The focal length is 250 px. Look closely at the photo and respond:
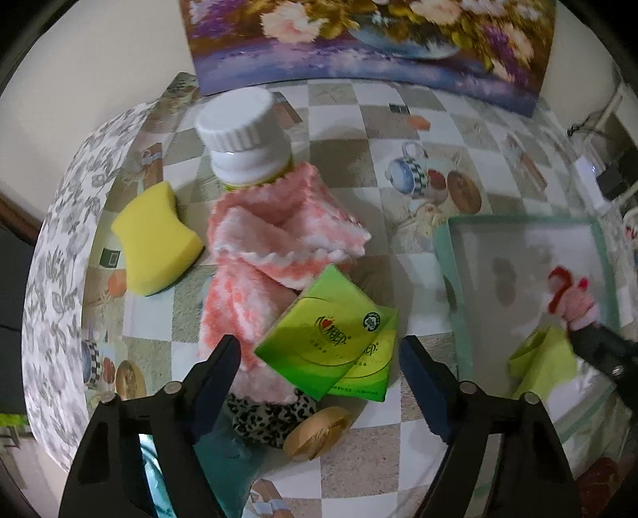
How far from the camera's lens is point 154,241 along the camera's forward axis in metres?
0.170

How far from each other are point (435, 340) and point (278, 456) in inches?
5.95

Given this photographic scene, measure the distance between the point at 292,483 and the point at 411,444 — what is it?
0.098 meters

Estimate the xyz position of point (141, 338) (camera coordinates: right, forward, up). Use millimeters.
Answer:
(-160, 174, -59)

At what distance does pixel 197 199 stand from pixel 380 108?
9.24 inches

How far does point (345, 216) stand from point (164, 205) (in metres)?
0.159

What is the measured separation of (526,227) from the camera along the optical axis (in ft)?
0.587

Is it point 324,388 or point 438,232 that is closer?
point 324,388

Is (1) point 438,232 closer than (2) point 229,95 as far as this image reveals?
No

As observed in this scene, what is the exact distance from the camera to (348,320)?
127 millimetres

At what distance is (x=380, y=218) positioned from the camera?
200mm

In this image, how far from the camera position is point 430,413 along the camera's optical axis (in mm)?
72

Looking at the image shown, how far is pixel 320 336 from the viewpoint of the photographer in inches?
4.82

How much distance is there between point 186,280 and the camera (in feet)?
0.626

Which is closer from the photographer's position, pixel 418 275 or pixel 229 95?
pixel 229 95

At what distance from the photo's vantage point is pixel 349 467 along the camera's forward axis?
14.2 centimetres

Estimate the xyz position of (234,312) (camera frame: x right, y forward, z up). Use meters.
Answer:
(-0.053, 0.149, -0.024)

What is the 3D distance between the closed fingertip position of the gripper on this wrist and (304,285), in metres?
0.032

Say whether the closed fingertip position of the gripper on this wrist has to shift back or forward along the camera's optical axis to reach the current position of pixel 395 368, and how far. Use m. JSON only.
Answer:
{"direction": "forward", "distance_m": 0.034}

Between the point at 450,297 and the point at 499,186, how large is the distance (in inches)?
6.22

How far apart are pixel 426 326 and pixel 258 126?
0.177 meters

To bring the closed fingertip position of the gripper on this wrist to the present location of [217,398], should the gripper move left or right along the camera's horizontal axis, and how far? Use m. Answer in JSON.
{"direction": "left", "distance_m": 0.038}

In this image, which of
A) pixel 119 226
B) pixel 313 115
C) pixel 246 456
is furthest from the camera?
pixel 313 115

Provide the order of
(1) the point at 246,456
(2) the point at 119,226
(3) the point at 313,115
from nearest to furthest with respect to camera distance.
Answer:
(1) the point at 246,456 < (2) the point at 119,226 < (3) the point at 313,115

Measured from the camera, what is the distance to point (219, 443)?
0.364 ft

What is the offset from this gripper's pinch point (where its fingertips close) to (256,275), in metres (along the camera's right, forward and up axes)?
(-0.035, 0.006, 0.034)

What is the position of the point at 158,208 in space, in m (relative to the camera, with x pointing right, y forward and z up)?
(-0.143, 0.181, 0.059)
